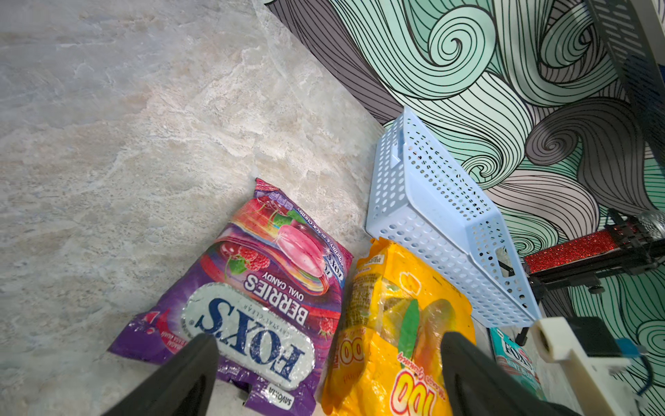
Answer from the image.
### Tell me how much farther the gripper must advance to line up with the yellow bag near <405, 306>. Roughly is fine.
~11 centimeters

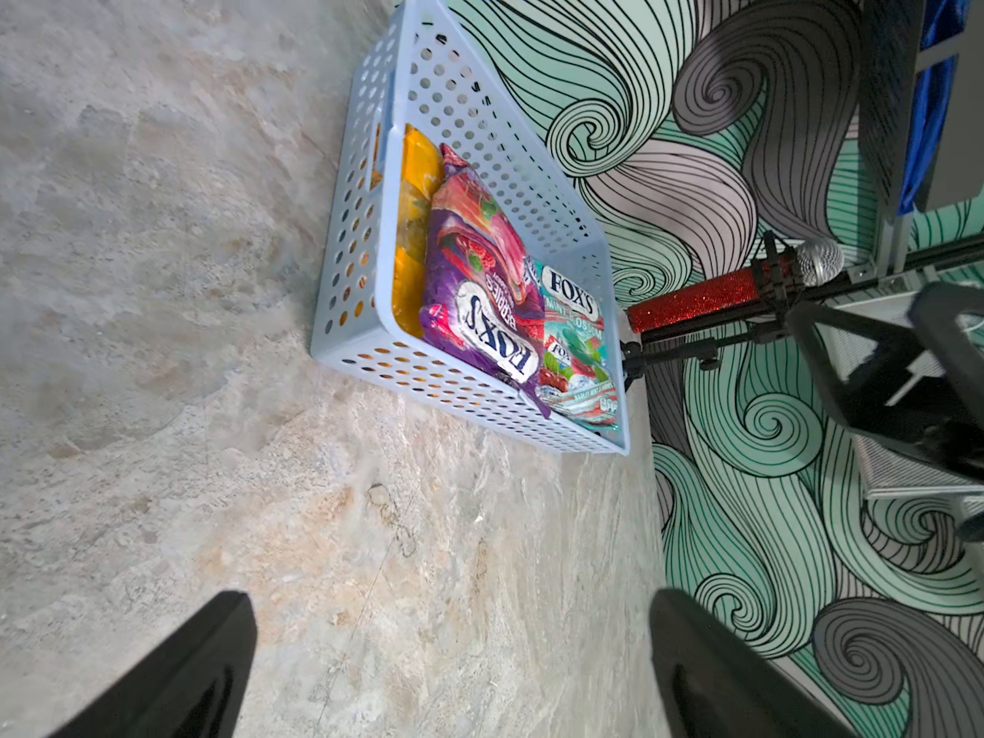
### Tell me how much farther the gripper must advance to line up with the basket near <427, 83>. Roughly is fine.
~36 centimeters

